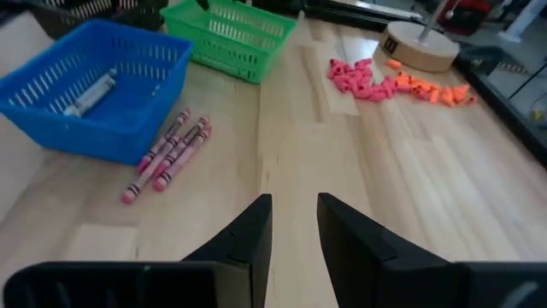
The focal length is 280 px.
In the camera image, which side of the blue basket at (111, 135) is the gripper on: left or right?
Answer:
right
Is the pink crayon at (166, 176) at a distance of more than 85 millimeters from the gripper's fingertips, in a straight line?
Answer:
yep
